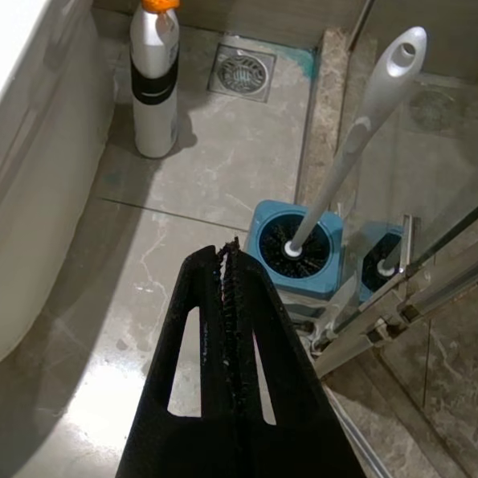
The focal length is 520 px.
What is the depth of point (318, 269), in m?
0.549
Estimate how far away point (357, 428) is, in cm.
61.2
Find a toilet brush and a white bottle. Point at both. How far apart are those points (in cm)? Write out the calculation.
Toilet brush: pixel (293, 242), depth ≈ 55.0 cm
White bottle: pixel (154, 22), depth ≈ 56.7 cm
Offset across the image ≈ 28.4 cm
Depth offset = 56.7 − 55.0 = 1.7 cm
Total distance = √(offset across the image² + depth offset²) = √(28.4² + 1.7²) = 28.5 cm
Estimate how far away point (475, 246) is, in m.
0.296
